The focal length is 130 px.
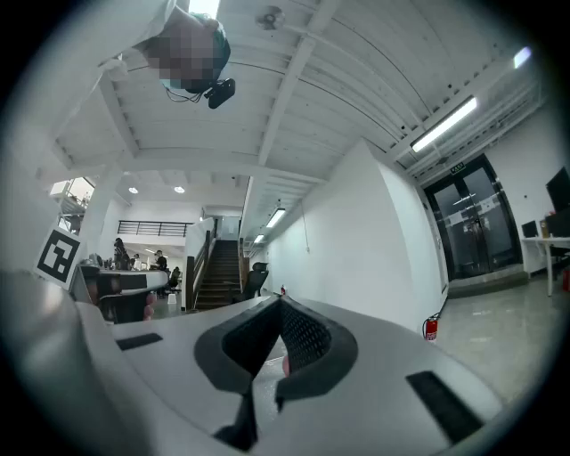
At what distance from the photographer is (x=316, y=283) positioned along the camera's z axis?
2.54 m

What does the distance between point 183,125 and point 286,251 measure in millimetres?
3645

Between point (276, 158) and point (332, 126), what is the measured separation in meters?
0.96

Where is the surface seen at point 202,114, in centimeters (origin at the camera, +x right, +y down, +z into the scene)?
(-98.0, -136.8, 117.1)

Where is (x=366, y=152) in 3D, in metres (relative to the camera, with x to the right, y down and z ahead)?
(1.150, -1.071, 1.578)

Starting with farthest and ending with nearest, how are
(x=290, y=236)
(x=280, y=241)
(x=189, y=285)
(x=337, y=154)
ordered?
(x=280, y=241), (x=290, y=236), (x=189, y=285), (x=337, y=154)

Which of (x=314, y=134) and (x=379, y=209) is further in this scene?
(x=314, y=134)

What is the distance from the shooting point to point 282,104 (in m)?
1.08

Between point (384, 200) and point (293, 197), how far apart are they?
206.2cm

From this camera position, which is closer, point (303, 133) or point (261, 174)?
point (303, 133)

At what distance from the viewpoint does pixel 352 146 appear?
5.929ft

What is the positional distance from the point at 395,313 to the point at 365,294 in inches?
18.32

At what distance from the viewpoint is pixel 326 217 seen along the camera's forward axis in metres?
2.38

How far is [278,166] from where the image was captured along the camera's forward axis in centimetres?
207.2

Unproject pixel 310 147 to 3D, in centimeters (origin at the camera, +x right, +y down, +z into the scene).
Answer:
(39.2, -124.3, 185.4)

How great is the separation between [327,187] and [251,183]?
139.0 cm

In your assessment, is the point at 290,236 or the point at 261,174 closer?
the point at 261,174

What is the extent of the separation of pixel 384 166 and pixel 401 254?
1250mm

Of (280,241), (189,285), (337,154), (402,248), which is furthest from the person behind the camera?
(280,241)

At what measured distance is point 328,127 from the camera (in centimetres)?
153.1

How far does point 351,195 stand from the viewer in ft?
6.09

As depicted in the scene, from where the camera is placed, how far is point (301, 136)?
1.67 meters

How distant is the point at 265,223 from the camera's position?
456.9 cm
